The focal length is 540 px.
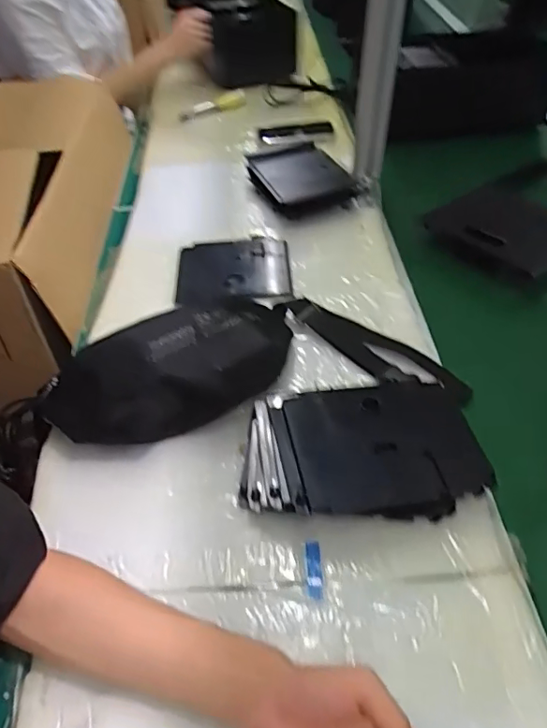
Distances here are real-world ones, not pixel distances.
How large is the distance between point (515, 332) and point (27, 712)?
2.527 ft

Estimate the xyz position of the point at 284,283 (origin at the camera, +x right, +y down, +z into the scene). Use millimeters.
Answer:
(15, -110, 733)

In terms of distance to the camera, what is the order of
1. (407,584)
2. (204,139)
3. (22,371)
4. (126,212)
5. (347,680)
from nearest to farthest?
(347,680) → (407,584) → (22,371) → (126,212) → (204,139)

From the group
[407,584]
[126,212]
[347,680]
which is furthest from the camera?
[126,212]

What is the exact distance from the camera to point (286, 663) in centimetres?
36.7

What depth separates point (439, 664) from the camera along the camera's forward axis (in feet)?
1.330

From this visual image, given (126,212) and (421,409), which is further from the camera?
(126,212)

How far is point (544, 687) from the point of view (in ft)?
1.286

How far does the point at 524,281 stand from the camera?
0.782 metres

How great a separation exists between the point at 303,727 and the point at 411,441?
9.72 inches

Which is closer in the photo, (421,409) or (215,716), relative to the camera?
(215,716)

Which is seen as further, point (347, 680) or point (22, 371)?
point (22, 371)

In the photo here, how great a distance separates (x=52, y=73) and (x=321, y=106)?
548 millimetres

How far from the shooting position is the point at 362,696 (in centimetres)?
33.9

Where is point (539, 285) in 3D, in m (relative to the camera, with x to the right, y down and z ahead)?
(0.382, -0.112, 0.777)

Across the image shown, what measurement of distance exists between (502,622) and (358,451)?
0.172 metres

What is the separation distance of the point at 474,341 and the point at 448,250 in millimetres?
157

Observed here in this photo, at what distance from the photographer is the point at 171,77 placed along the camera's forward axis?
1.306m

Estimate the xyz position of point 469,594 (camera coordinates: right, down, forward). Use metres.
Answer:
(0.159, 0.187, 0.439)

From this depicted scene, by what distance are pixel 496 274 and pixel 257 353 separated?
42.6cm

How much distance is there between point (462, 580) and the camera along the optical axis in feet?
1.466

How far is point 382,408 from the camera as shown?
1.692 ft

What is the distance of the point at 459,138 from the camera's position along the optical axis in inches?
46.30
